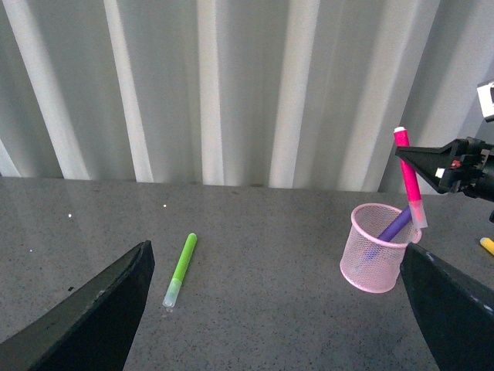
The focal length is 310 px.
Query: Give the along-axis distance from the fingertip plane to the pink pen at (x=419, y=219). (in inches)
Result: 8.6
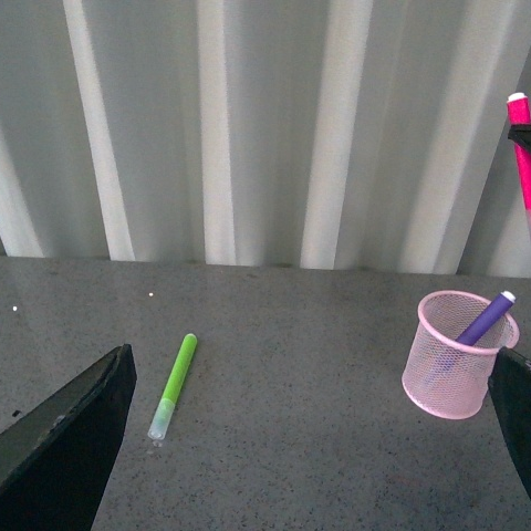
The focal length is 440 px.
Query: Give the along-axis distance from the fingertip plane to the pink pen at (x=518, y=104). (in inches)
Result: 11.1
